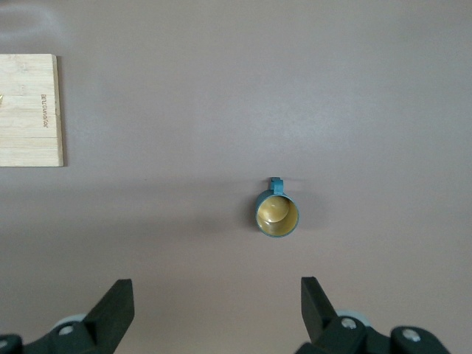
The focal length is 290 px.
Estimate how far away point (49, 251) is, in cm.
66.1
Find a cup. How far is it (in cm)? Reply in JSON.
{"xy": [277, 215], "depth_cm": 62.7}
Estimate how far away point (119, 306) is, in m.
0.13
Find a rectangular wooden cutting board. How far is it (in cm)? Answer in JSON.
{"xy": [30, 113], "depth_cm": 60.6}
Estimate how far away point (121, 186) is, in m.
0.64
